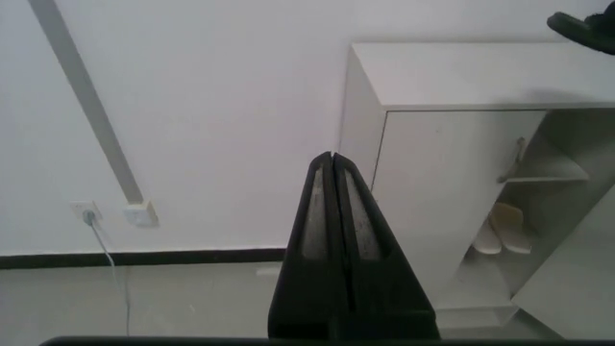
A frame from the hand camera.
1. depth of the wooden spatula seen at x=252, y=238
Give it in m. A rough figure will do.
I don't see a wooden spatula.
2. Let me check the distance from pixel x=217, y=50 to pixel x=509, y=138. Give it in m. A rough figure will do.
Around 0.62m.
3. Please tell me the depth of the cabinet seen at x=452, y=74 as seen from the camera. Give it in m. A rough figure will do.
The camera is 0.57m from the cabinet seen at x=452, y=74.
